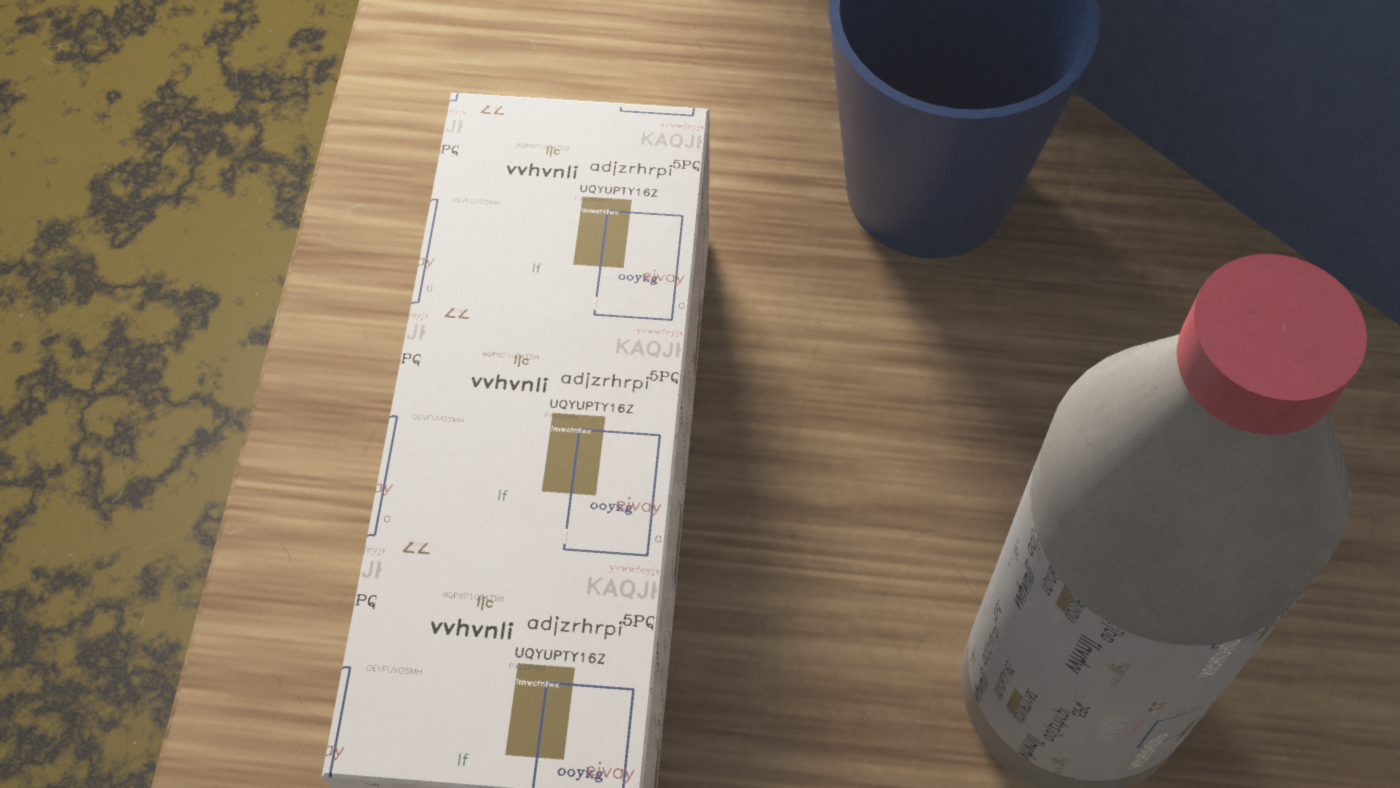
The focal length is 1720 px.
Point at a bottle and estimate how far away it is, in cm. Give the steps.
Location: (1166, 529)
Opposite edges: (1050, 426), (1285, 614)
Size in pixels = sqrt((1285 - 1050)^2 + (614 - 426)^2) = 301 px
True size: about 6.0 cm
Distance from the camera = focal length * true size / size in pixels = 1720 * 6.0 / 301 = 34.3 cm
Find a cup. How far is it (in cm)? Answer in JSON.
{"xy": [940, 153], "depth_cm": 47.6}
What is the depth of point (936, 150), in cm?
47.5
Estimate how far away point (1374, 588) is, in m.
0.484
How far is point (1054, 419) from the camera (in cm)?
35.8
